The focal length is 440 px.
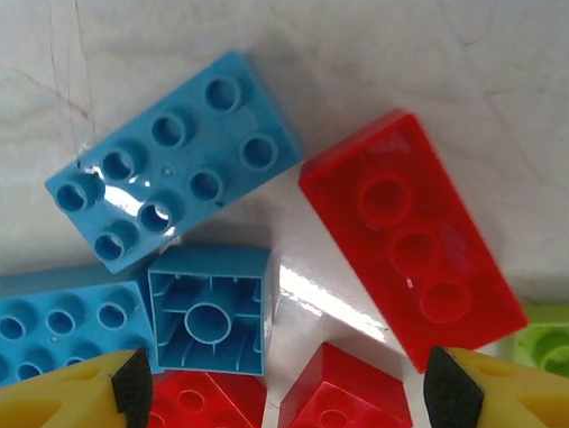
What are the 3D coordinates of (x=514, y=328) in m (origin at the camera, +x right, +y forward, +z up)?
(0.060, 0.115, -0.030)

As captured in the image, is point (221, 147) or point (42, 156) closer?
point (221, 147)

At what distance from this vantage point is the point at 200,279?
13.3 centimetres

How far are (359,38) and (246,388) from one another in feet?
0.369

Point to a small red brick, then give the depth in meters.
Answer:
[343,417], 0.131 meters

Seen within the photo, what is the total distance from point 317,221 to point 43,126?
8.8 cm

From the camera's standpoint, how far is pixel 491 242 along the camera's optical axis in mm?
132

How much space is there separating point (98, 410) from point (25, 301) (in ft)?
0.264

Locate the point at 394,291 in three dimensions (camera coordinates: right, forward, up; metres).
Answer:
(0.029, 0.116, -0.020)

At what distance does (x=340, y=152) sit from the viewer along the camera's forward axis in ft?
0.349

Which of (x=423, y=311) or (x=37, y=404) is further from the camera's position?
(x=423, y=311)

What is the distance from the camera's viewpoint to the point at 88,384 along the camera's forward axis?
7.4 cm

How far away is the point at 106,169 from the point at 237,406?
0.081 metres

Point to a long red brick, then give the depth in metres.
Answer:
(411, 231), 0.110 metres

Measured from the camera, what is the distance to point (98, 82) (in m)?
0.126

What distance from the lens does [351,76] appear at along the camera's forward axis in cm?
12.0

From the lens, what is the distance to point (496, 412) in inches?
2.57

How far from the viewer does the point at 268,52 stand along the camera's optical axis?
4.73 inches

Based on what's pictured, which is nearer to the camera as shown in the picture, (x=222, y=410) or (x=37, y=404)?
(x=37, y=404)

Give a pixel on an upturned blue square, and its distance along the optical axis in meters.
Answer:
[208,311], 0.129 meters
